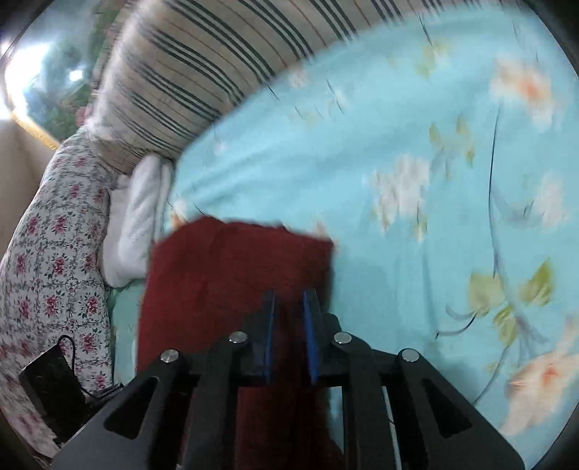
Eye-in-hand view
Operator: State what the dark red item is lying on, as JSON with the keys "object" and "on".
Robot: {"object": "dark red item", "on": "light blue floral sheet"}
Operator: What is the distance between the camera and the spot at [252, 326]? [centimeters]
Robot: 9.1
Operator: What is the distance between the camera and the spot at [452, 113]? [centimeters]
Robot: 13.9
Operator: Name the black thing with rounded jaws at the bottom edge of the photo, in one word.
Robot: gripper
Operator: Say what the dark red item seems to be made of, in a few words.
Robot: soft woven fabric
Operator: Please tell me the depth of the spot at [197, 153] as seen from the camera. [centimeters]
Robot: 42.1
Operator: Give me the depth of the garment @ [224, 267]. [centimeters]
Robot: 19.2
